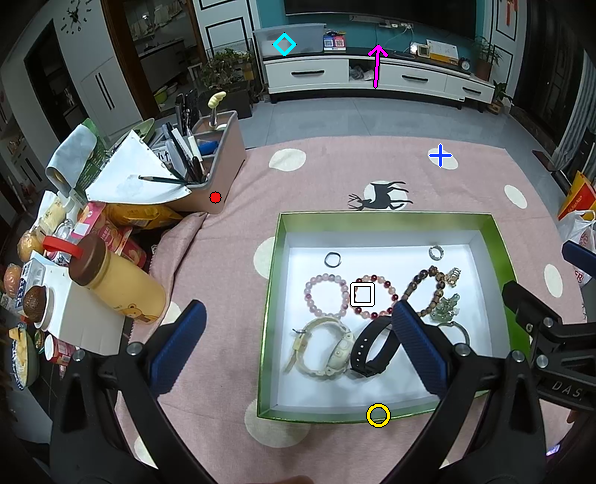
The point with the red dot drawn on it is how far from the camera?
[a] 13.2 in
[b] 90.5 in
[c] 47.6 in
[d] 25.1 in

[a]

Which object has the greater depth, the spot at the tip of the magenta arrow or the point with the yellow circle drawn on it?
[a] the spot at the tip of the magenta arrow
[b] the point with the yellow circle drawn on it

[a]

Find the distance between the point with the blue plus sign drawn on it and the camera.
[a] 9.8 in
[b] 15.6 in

[b]

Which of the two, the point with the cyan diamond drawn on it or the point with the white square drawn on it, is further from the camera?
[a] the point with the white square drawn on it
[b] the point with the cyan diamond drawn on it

[b]

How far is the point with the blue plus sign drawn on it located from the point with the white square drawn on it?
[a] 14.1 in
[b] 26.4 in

[a]

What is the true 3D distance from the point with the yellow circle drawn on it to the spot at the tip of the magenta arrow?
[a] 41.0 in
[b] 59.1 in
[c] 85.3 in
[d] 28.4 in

[c]

